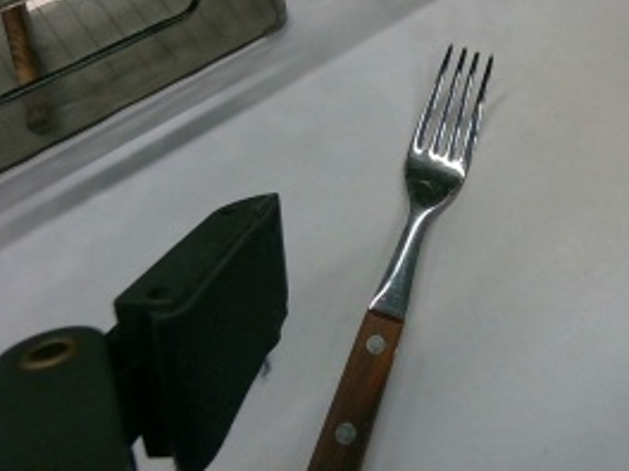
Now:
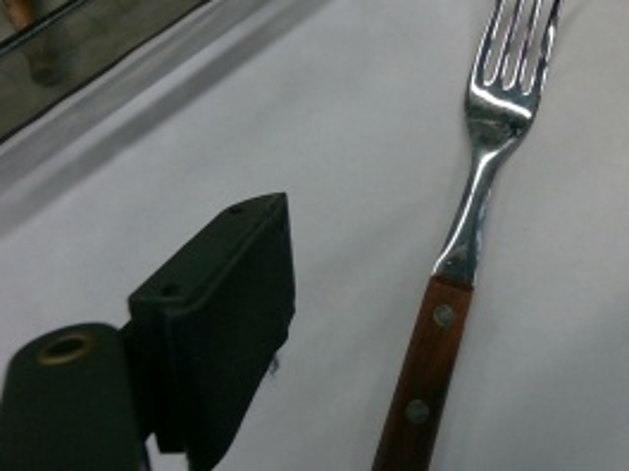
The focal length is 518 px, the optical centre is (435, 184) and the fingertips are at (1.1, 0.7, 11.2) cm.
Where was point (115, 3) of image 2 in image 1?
[111, 69]
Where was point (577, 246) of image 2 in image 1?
[499, 290]
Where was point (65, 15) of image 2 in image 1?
[65, 74]
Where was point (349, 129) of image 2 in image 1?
[303, 184]
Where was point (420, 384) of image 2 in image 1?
[351, 408]
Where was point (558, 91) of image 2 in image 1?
[484, 162]
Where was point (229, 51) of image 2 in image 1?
[206, 115]
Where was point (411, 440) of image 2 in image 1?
[339, 460]
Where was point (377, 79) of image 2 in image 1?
[331, 144]
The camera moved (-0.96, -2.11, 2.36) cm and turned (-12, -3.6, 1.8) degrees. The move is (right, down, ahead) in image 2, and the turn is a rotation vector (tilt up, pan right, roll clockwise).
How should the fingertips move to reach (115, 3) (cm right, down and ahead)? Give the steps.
Match in image 1: (111, 69)
Lens distortion: small
Without the rotation = (111, 69) rotated by (12, 3.6, -1.8) degrees = (129, -35)
Shift in y = -35 - 3 = -38 px
Pixels from centre = -35 - 184 = -219 px
Depth = (focal length * move down - pixels from centre * move ahead) / shift = (518 * (-2.11) - (-219) * 2.36) / (-38) = (-1092.98 - (-516.84)) / (-38) = -576.14 / (-38) = 15.2 cm
Right of the camera: about -9.6 cm
Down from the camera: about -5.4 cm
From the fingertips = (right, down, depth) - fingertips = (-9.6, -5.4, 15.2) - (1.1, 0.7, 11.2) = (-10.7, -6.1, 4.0) cm
Between the fingers? no
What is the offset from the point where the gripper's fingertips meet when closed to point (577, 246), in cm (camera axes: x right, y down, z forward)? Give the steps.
Match in image 1: (499, 290)
Lens distortion: small
Without the rotation = (499, 290) rotated by (12, 3.6, -1.8) degrees = (532, 178)
Shift in y = 178 - 246 = -68 px
Pixels from centre = 178 - 184 = -6 px
Depth = (focal length * move down - pixels from centre * move ahead) / shift = (518 * (-2.11) - (-6) * 2.36) / (-68) = (-1092.98 - (-14.16)) / (-68) = -1078.82 / (-68) = 15.9 cm
Right of the camera = (x - centre x) * depth / focal length = (577 - 435) * 15.9 / 518 = 4.4 cm
Down from the camera = (y - centre y) * depth / focal length = (246 - 184) * 15.9 / 518 = 1.9 cm
From the fingertips = (right, down, depth) - fingertips = (4.4, 1.9, 15.9) - (1.1, 0.7, 11.2) = (3.3, 1.2, 4.7) cm
Between the fingers? no
